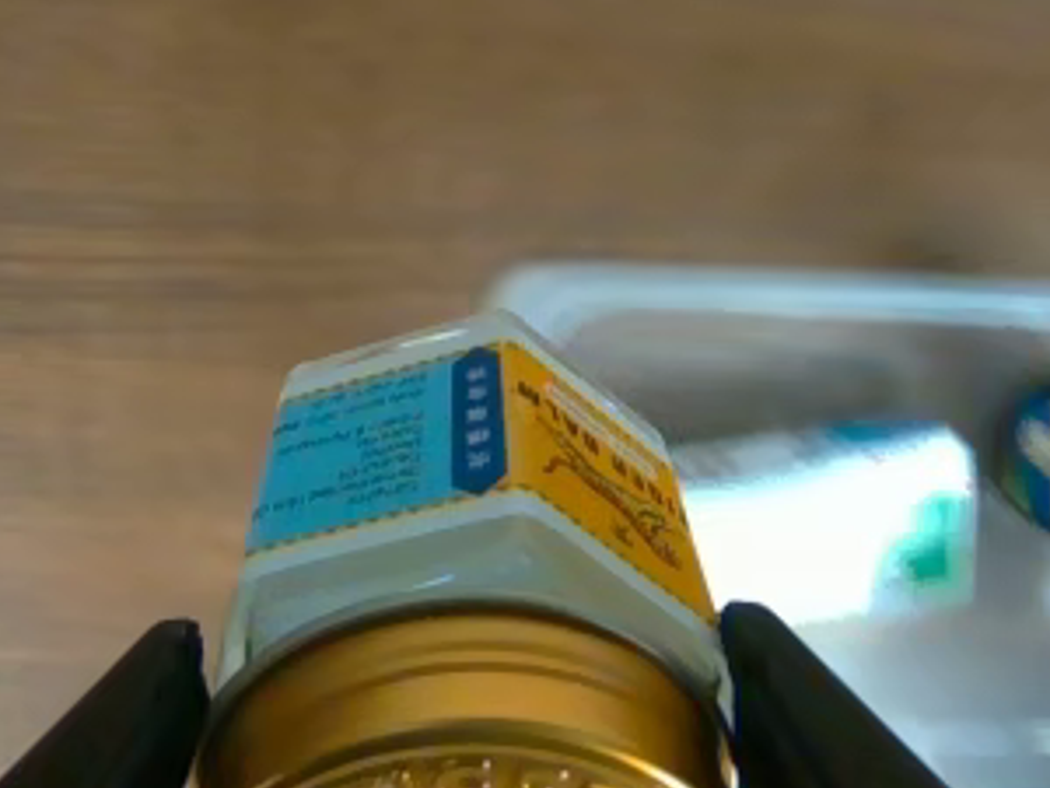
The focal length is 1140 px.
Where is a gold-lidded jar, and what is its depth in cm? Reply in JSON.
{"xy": [456, 754], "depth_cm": 6.9}
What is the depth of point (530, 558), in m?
0.080
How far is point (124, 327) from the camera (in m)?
0.341
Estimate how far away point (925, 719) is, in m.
0.389
